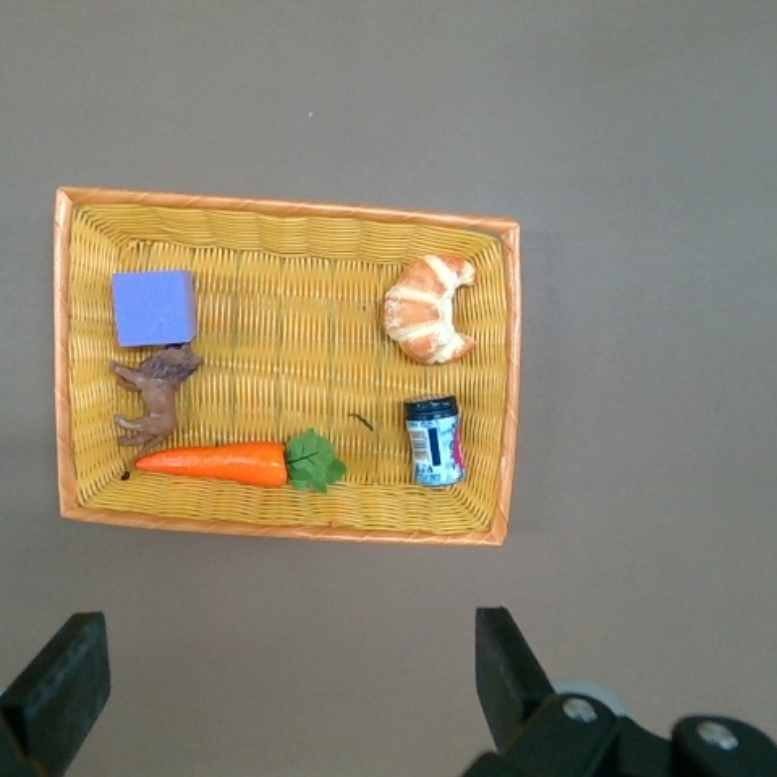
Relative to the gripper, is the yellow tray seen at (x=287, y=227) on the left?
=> yep
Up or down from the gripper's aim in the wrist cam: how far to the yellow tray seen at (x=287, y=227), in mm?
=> 154 mm up
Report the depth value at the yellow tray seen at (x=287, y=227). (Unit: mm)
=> 527 mm
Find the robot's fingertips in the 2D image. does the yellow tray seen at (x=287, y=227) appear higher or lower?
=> higher
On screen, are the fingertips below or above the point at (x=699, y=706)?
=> above
